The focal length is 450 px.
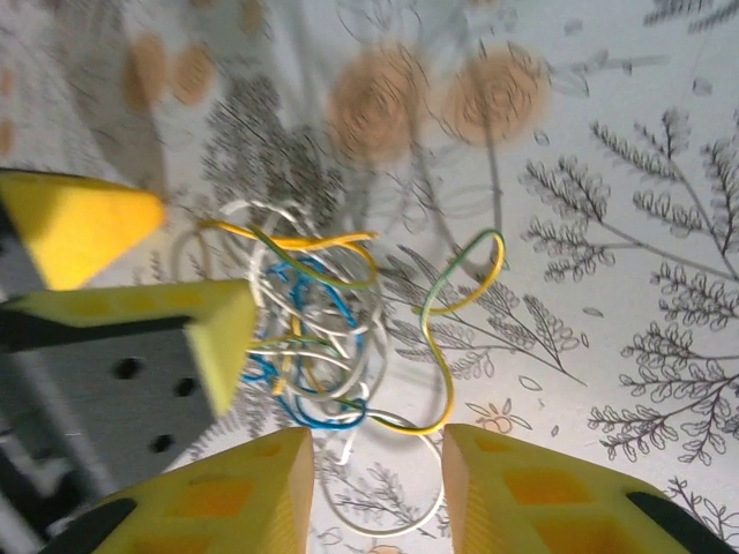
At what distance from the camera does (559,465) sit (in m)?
0.07

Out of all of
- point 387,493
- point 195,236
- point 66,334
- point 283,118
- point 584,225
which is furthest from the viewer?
point 195,236

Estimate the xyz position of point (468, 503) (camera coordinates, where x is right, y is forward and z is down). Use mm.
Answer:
(16, 73, 37)

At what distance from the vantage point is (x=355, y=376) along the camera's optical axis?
161 mm

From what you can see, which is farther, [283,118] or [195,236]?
[195,236]

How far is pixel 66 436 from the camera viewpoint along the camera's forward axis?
0.10 meters

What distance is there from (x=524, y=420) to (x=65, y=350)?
119 mm

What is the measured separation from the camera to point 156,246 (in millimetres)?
227

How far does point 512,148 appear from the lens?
0.432 feet

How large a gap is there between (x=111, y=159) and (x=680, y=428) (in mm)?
281

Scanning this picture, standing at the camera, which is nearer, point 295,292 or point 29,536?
point 29,536

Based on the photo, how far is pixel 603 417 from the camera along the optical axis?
12.0 centimetres

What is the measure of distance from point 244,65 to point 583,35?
0.13m

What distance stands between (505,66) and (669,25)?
41mm

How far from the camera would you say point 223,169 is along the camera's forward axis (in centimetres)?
19.9

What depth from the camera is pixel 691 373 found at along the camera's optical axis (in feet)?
0.36

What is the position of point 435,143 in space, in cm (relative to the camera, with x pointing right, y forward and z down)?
(2.0, 14.5, -4.3)

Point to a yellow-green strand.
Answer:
[437,346]
